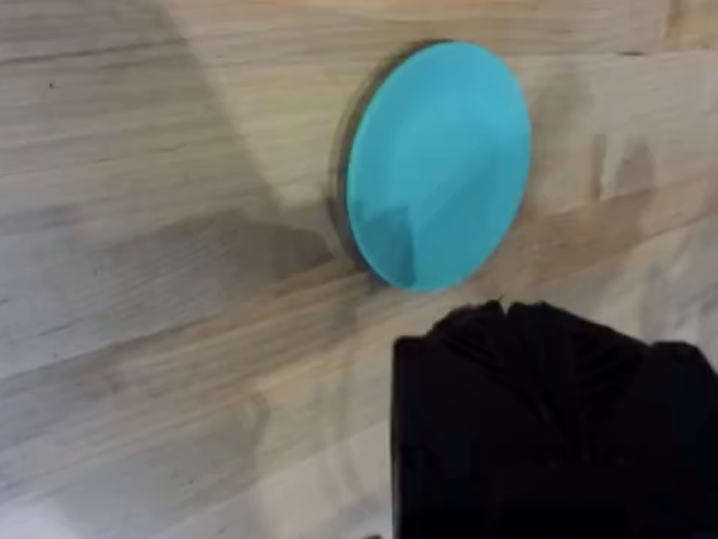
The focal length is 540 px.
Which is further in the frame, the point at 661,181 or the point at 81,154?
the point at 661,181

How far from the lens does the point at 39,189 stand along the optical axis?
6.62 inches

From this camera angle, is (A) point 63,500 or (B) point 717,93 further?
(B) point 717,93

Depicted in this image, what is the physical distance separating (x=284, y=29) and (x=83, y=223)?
0.096m

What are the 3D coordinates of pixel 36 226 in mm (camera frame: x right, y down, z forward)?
(-98, -13, 171)

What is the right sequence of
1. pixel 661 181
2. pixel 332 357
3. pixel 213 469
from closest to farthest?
pixel 213 469, pixel 332 357, pixel 661 181

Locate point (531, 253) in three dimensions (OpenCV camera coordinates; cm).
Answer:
(10.5, -1.0, 32.7)

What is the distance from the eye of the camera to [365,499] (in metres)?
0.308

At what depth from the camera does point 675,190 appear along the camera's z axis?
414 millimetres

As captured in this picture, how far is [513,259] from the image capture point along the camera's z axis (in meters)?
0.319

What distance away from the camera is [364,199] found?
9.14 inches

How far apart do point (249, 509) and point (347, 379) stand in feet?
0.248

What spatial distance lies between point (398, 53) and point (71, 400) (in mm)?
182

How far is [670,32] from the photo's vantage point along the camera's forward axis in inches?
13.42

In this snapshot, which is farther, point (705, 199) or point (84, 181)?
point (705, 199)

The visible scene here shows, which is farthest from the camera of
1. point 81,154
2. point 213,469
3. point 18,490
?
point 213,469

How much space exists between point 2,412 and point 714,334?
636 mm

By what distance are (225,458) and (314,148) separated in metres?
0.139

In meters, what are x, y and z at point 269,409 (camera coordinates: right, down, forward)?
(-0.040, 0.063, 0.247)

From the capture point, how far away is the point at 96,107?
0.170 meters

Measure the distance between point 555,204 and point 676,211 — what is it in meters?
0.170

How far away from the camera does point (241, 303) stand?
221 mm

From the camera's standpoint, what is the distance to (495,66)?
0.250 m
